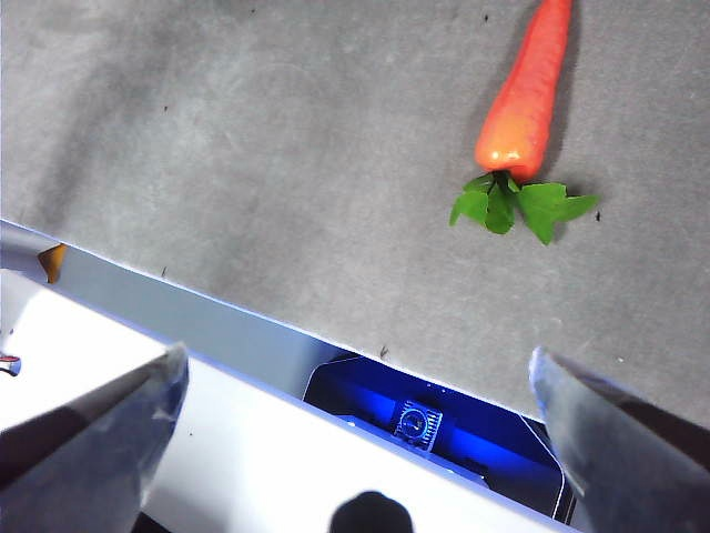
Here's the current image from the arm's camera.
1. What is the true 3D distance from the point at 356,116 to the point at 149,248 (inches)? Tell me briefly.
~8.7 inches
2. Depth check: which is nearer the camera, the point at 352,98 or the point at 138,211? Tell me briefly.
Looks like the point at 352,98.
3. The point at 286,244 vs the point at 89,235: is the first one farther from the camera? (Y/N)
N.
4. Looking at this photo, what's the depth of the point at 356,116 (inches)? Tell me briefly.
Somewhere near 15.3 inches.
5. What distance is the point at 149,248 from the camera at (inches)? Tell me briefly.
Roughly 17.8 inches.
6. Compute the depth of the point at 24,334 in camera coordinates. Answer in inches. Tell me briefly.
Somewhere near 19.5 inches.
